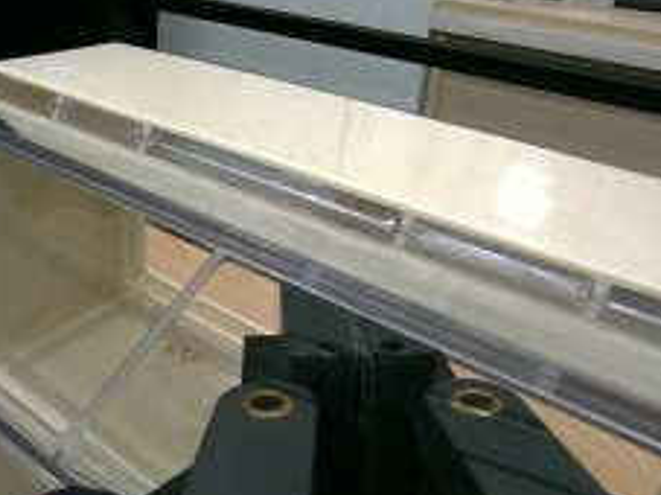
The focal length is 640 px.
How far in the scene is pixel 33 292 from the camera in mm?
266

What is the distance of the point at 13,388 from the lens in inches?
9.85

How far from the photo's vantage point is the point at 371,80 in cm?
161.1

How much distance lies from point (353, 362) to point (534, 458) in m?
0.026

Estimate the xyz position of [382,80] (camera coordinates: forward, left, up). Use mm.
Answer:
(1594, -126, 415)

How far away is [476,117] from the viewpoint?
149.6 centimetres

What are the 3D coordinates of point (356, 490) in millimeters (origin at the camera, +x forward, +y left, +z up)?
(84, -3, -32)

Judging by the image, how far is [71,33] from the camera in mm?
1486

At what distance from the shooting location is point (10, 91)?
0.212m

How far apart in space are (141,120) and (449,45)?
0.947 m

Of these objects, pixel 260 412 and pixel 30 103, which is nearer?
pixel 260 412

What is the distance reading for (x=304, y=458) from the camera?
6.2 cm

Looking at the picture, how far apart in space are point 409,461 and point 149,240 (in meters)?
0.242

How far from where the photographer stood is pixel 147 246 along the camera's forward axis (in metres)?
0.304

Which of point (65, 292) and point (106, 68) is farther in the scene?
point (65, 292)

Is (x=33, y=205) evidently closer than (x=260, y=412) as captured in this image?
No

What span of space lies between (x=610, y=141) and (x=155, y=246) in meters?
1.263

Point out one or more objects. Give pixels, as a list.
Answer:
- clear hinged lid [243,222]
